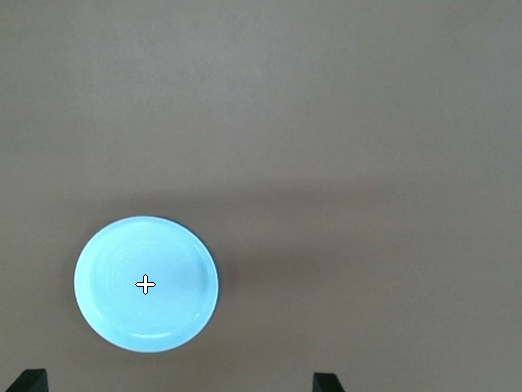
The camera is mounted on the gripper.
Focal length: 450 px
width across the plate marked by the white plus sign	19 centimetres
